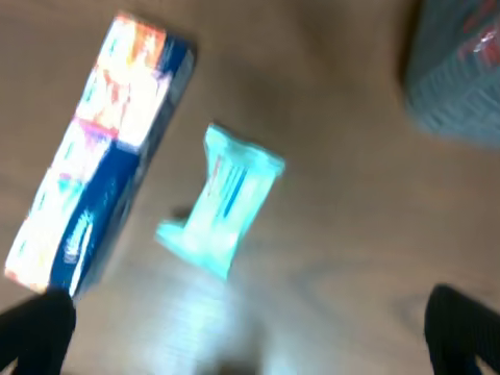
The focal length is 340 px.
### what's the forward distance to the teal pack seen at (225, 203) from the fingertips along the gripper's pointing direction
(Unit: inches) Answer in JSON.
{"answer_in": 8.6}

